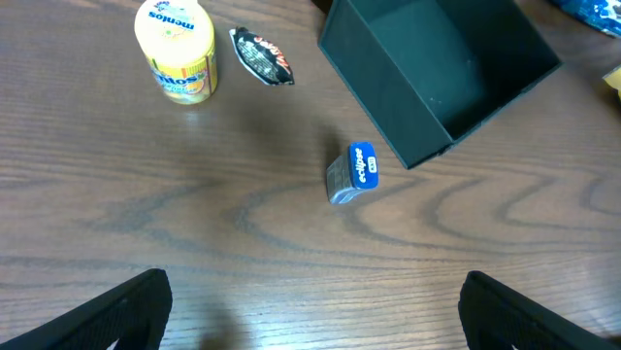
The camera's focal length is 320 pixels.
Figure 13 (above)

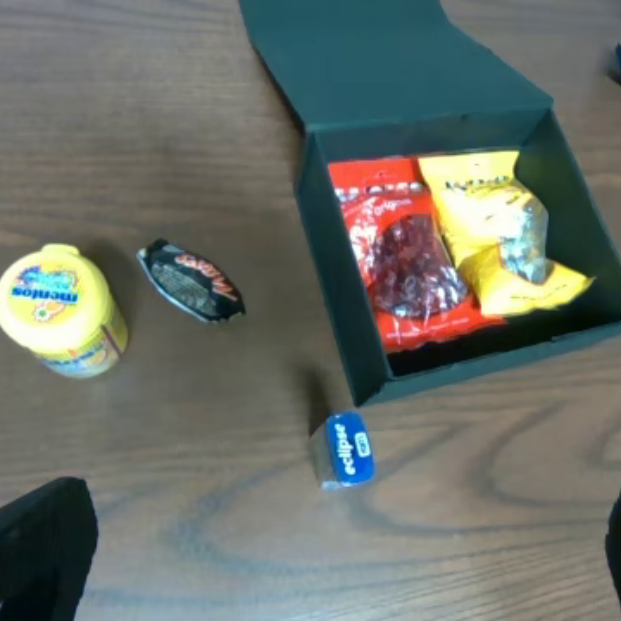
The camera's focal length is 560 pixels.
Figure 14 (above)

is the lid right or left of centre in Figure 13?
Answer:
left
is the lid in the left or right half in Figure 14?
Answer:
left
